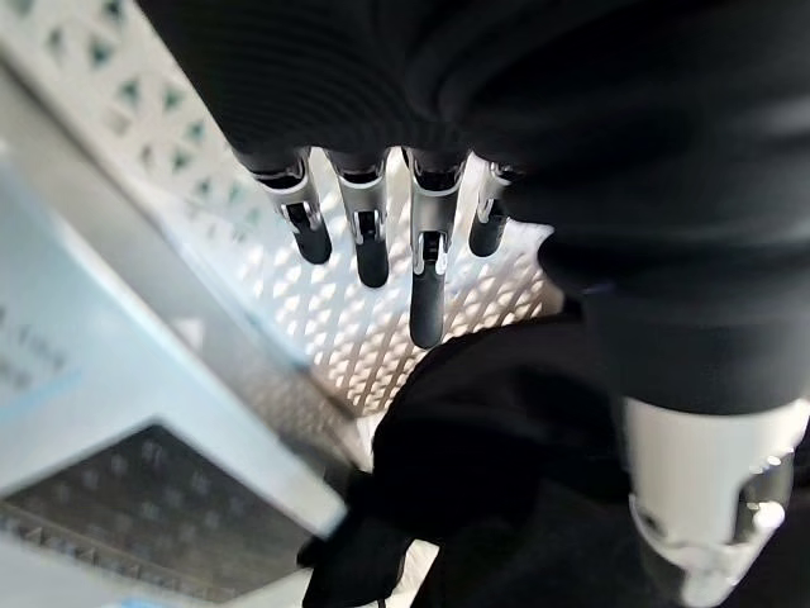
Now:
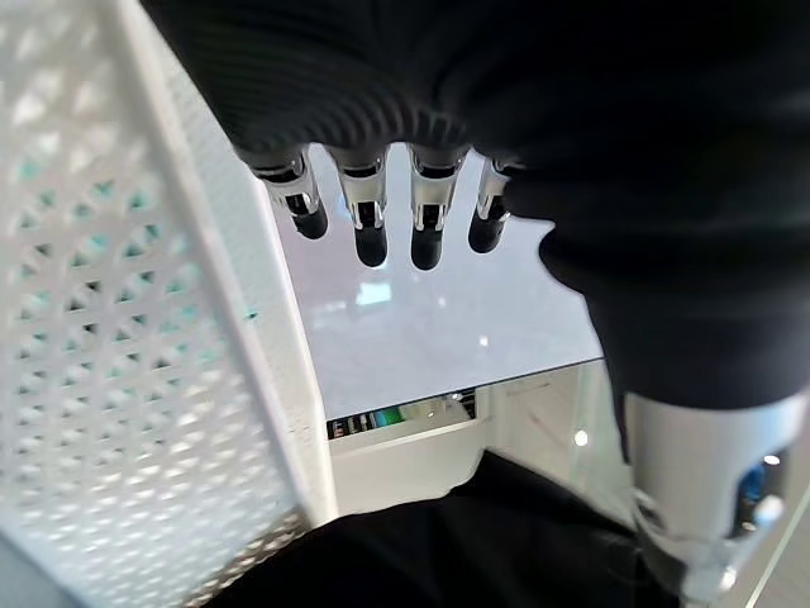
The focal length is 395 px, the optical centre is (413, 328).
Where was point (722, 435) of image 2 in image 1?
on the gripper
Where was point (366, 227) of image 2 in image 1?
moved
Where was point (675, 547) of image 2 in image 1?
on the gripper
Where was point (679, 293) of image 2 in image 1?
on the gripper
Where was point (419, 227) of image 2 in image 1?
moved
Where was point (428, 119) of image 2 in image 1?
on the gripper
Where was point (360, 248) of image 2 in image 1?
moved
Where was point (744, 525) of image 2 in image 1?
on the gripper
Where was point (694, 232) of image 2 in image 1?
on the gripper
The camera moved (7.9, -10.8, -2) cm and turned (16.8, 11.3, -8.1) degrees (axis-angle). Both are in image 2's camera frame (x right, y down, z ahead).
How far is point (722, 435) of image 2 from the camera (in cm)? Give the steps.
In image 1: it moves with the camera, so can't triangulate
Estimated depth ≈ 6.9 cm
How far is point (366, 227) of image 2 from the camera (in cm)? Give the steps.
In image 1: it moved, so can't triangulate
Estimated depth ≈ 16.7 cm
